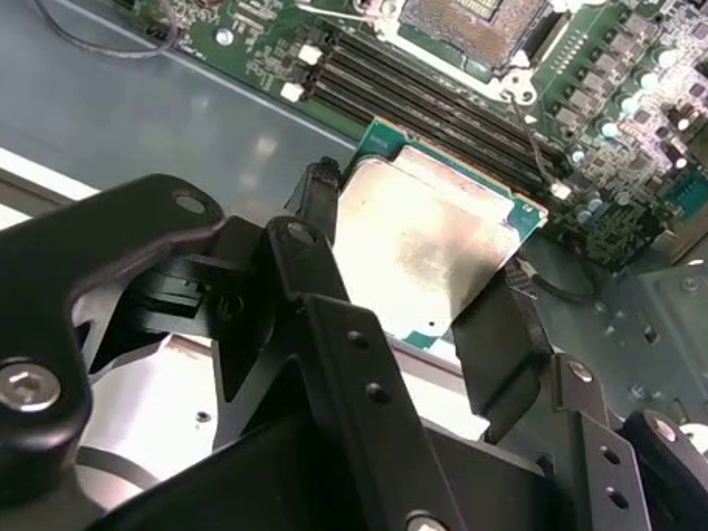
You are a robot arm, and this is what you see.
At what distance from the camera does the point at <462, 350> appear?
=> 15.7 centimetres
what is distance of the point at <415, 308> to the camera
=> 16.1 centimetres
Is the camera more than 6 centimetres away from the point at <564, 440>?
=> yes
